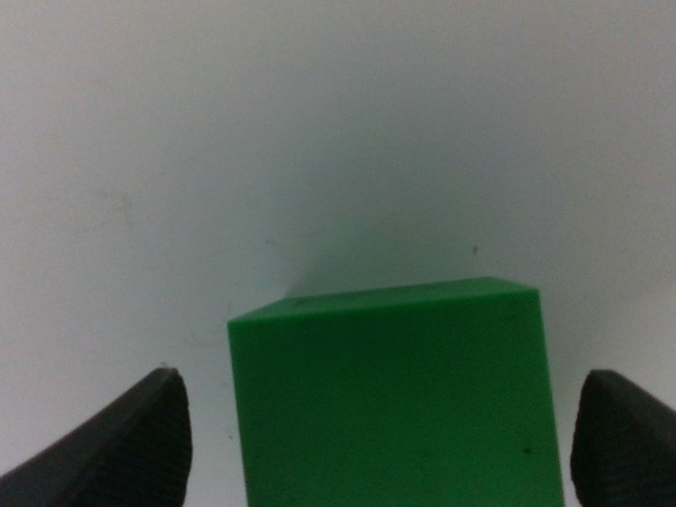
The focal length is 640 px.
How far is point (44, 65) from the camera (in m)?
0.148
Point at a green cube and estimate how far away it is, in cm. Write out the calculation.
Position in the image: (393, 395)
Endpoints: (239, 421), (549, 389)
Span in pixels = sqrt((549 - 239)**2 + (421 - 389)**2) = 312 px
Real span ~ 5.2 cm
Distance from the camera = focal length * real span / span in pixels = 640 * 5.2 / 312 = 10.7 cm
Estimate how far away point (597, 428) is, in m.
0.108
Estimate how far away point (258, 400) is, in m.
0.107
